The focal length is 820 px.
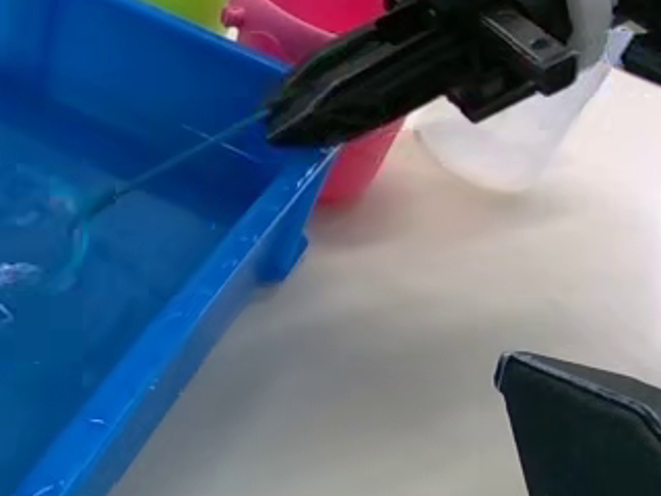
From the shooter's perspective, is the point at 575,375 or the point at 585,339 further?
the point at 585,339

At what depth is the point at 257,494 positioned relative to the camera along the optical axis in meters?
0.25

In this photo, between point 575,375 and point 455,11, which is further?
point 455,11

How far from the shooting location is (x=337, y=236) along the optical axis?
37.7 cm

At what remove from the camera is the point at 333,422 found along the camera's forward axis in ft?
0.94

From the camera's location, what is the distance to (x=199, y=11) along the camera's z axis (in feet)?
1.37

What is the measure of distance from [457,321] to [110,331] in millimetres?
155

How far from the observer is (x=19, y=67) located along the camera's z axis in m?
0.36

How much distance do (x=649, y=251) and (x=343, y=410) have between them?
0.889ft

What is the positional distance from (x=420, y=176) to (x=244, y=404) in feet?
0.75

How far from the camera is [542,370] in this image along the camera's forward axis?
0.324 feet

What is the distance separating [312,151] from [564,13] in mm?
92

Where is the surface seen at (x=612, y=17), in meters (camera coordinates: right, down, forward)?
(0.093, -0.077, 0.298)

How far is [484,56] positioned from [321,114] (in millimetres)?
55

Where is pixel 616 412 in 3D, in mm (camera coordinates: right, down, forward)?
(27, 16, 82)

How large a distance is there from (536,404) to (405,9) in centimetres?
21.7

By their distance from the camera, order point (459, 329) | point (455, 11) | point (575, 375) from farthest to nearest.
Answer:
point (459, 329) > point (455, 11) > point (575, 375)

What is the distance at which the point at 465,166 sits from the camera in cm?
48.2

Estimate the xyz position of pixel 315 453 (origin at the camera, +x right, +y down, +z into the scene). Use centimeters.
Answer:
(-0.6, 7.0, 27.2)

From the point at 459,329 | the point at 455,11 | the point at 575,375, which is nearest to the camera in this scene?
the point at 575,375

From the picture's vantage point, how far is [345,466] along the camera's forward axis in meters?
0.27

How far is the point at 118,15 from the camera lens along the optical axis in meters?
0.34
